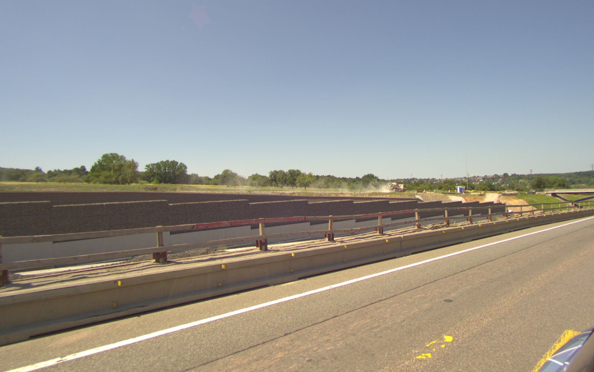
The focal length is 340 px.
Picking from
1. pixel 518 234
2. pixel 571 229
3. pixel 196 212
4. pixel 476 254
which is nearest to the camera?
pixel 476 254

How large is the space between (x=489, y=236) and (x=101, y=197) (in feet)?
256

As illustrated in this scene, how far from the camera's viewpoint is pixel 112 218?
1230 inches

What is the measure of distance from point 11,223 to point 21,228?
781mm

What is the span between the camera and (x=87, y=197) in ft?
233

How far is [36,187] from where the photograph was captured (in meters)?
71.6

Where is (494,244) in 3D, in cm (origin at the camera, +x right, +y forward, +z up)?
(582, 1026, -167)

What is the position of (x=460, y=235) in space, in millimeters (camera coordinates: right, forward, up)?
(5264, 11200, -1550)

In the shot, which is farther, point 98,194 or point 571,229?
point 98,194

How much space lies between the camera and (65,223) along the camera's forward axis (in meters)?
28.8

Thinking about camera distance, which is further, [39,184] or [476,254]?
[39,184]

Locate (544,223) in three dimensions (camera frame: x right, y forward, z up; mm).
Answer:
(12742, 18053, -1864)

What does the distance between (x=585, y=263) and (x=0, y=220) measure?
3473 centimetres

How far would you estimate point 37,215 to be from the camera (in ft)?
90.2

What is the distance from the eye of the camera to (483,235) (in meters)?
12.3

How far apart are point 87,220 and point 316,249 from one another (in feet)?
86.0

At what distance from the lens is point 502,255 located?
27.1 feet

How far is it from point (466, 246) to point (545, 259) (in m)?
2.50

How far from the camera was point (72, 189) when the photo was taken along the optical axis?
7582cm

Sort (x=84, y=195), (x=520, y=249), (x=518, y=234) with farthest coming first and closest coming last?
(x=84, y=195), (x=518, y=234), (x=520, y=249)

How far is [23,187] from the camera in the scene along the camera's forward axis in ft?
231

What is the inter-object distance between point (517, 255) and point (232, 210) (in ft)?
112

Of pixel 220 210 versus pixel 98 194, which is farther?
pixel 98 194
